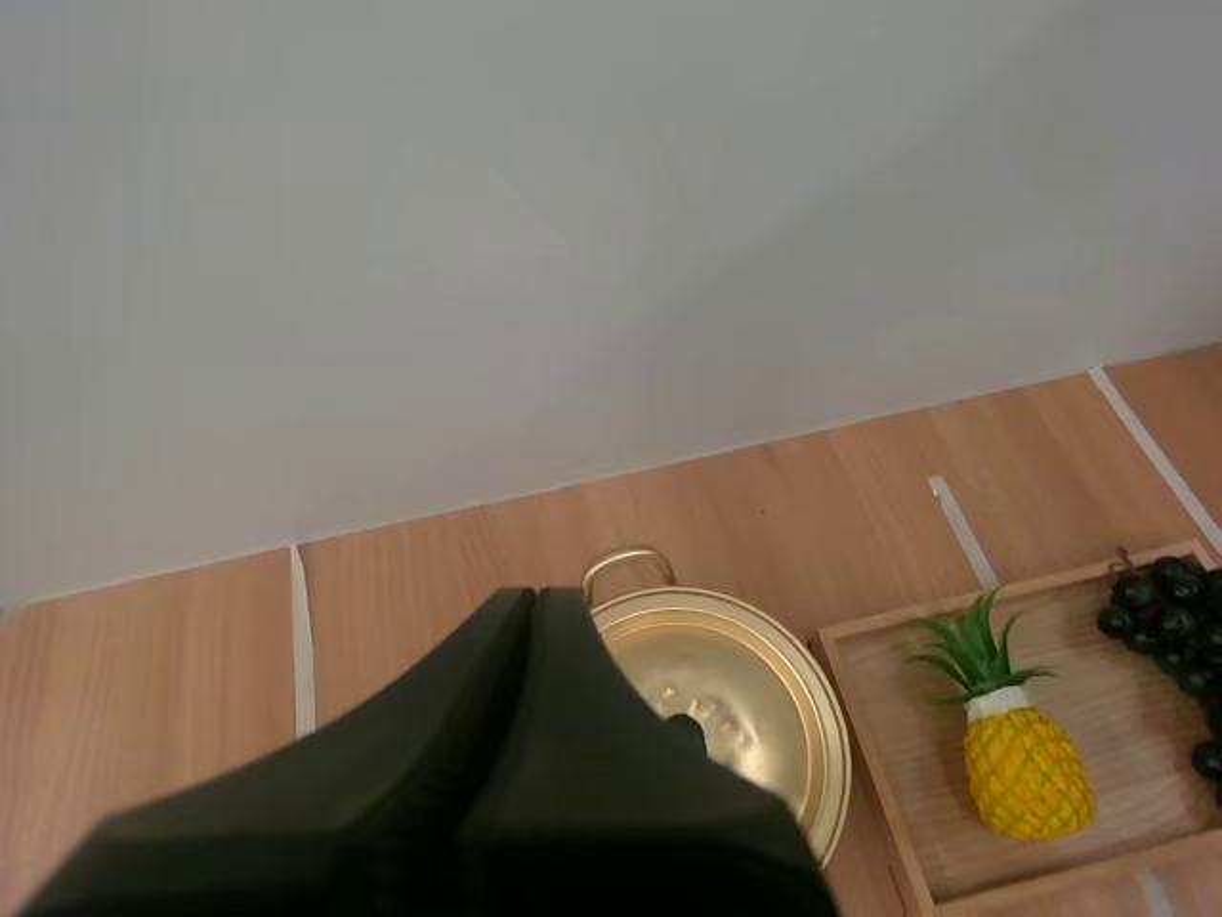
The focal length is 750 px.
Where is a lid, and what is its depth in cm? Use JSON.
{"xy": [701, 654], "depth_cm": 40.1}
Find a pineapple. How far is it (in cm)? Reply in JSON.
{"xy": [1028, 782], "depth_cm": 37.0}
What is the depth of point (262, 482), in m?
0.44
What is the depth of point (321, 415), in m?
0.40
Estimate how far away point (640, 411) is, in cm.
47.8
